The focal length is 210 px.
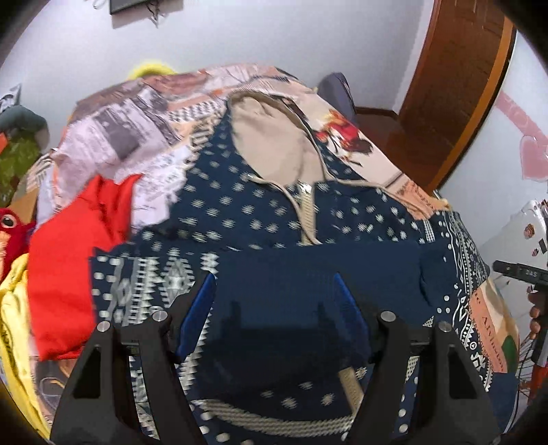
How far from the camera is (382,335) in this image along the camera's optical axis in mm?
65

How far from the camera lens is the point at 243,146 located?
28.7cm

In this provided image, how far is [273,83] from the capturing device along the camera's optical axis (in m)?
0.476

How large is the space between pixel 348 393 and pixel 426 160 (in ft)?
6.118

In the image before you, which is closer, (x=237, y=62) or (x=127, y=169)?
(x=127, y=169)

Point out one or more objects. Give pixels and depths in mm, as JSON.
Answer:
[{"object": "hooded jacket", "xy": [260, 219], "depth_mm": 232}]

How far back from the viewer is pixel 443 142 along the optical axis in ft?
4.240

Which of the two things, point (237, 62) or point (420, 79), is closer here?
point (237, 62)

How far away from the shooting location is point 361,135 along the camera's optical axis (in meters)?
0.469

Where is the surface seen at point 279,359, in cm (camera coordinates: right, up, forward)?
(0.4, -11.8, 15.1)

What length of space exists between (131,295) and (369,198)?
307 mm

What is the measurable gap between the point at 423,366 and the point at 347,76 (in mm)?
1802

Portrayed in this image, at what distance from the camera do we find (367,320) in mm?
72

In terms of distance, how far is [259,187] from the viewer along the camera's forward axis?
0.250 m

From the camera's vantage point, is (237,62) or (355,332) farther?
(237,62)

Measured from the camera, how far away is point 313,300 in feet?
0.612

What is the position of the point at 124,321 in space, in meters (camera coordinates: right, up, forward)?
(-0.151, -0.101, 0.152)

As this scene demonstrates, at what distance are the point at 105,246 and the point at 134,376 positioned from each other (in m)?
0.158
